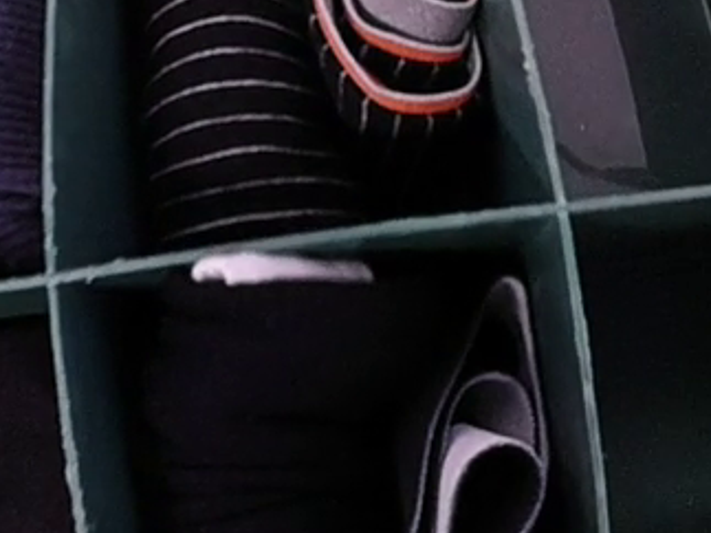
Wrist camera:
> I'd like the distance from the camera to the point at (62, 29).
About 0.087 metres
> Depth estimate for the point at (467, 58), please.
About 0.103 metres
> Work out whether the point at (93, 428) or the point at (124, 135) is the more distant one.
The point at (124, 135)
> Could you tell me how far apart the point at (124, 135) and the point at (18, 324) really are?
About 0.032 metres
> The point at (621, 93) further away than the point at (18, 324)?
Yes
